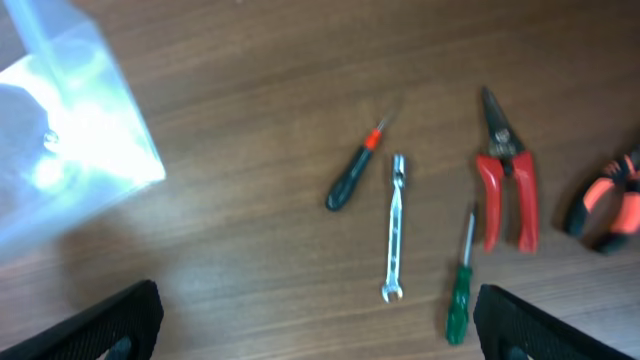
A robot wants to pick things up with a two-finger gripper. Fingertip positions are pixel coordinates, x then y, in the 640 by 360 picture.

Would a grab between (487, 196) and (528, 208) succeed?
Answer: No

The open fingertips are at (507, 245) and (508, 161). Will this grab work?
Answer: No

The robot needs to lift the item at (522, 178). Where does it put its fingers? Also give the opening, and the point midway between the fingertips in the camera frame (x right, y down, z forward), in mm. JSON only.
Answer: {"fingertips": [[465, 175], [540, 175]], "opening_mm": 72, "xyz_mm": [189, -3, 329]}

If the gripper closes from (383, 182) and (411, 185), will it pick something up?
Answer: Yes

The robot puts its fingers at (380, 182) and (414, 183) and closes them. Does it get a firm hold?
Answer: Yes

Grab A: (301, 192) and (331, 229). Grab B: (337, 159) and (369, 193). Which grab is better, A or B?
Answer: B

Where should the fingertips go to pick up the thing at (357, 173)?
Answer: [[340, 162], [370, 181]]

